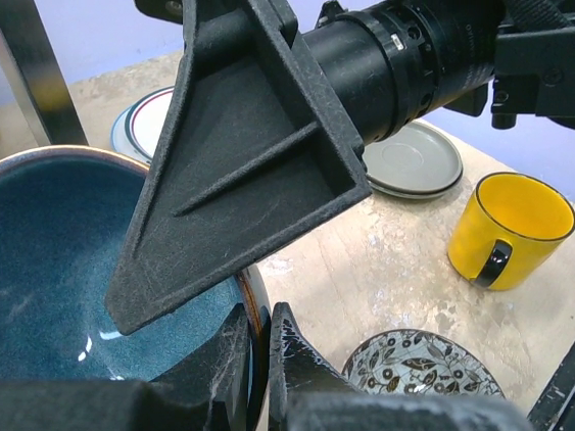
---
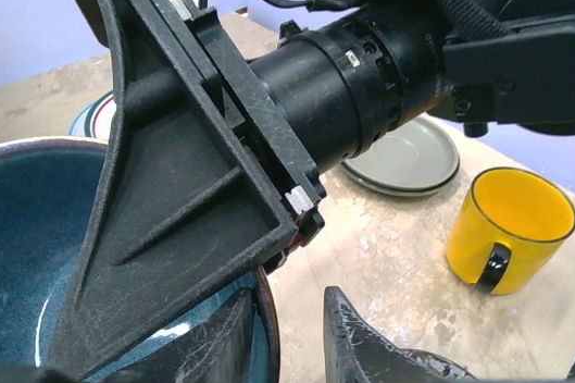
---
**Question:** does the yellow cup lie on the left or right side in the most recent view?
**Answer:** right

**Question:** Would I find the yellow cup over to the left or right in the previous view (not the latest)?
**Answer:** right

